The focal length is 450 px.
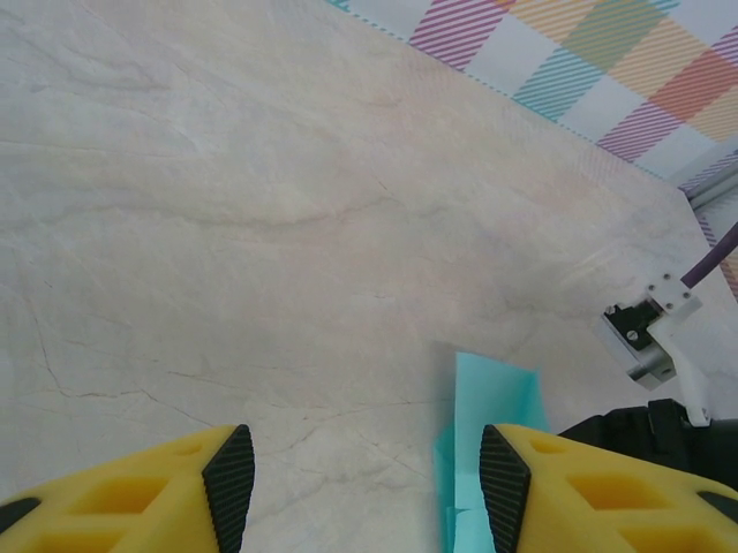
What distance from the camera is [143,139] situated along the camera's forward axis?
0.312 m

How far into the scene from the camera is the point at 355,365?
0.305 metres

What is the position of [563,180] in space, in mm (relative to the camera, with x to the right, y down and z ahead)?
(256, -125, 575)

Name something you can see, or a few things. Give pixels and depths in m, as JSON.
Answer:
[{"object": "plane", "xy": [494, 396], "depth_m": 0.330}]

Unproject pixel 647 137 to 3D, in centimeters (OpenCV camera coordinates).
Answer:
(44.8, -22.1, 70.4)

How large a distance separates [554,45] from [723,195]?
44.8 centimetres

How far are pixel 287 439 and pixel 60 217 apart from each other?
18.4 centimetres

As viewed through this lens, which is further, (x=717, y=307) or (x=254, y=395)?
(x=717, y=307)

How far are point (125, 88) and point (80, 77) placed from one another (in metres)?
0.028

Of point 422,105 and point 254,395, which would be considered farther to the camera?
point 422,105

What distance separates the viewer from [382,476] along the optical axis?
0.276 m

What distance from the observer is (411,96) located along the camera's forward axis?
501 millimetres

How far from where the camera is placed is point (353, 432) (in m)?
0.281

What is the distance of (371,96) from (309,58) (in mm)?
72

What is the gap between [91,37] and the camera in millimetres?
333

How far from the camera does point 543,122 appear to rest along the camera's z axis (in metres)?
0.633

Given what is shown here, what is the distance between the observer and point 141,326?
0.252 metres

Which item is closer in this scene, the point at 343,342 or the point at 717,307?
the point at 343,342
